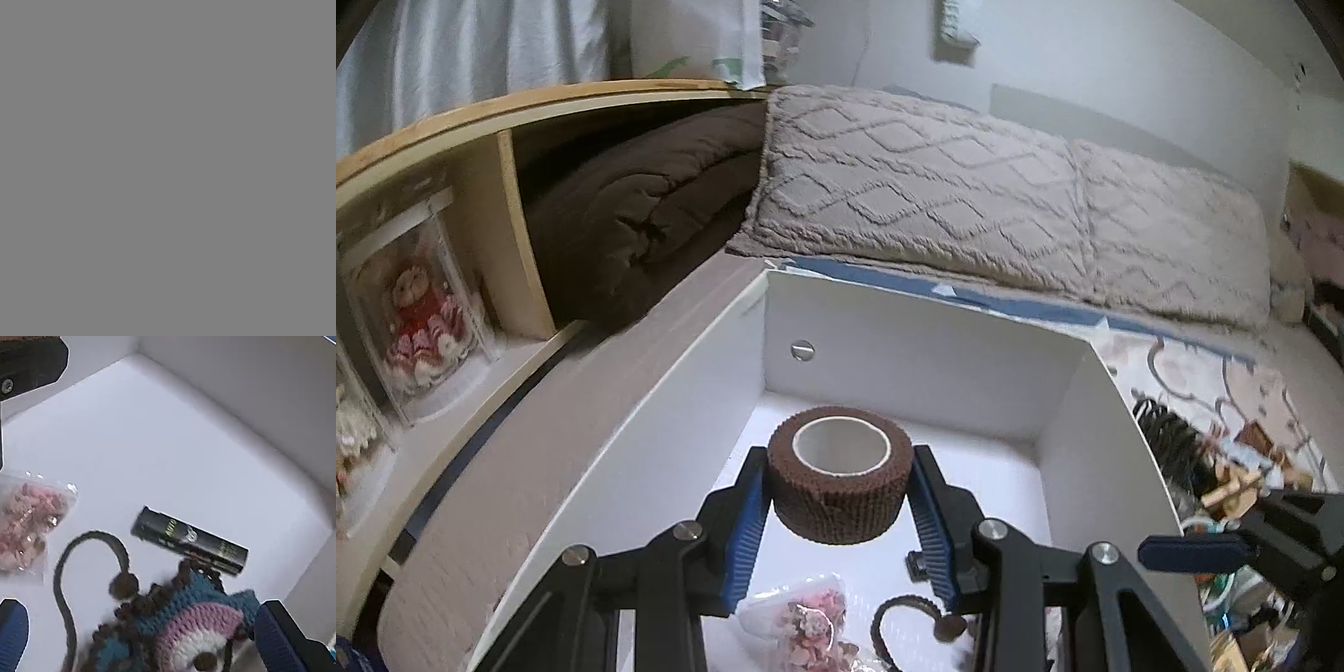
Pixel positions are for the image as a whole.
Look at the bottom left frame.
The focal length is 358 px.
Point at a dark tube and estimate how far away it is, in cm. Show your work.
Location: (189, 541)
Opposite edges: (135, 519), (244, 566)
Span in the image = √((244 - 135)² + (566 - 519)²) = 119 px
Real span ≈ 7.9 cm
Distance = focal length · real span / span in the image = 358 · 7.9 / 119 = 23.8 cm
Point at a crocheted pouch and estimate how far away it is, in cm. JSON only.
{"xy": [175, 635], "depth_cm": 17.6}
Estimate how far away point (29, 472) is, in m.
0.260
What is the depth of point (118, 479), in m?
0.264
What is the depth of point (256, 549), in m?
0.245
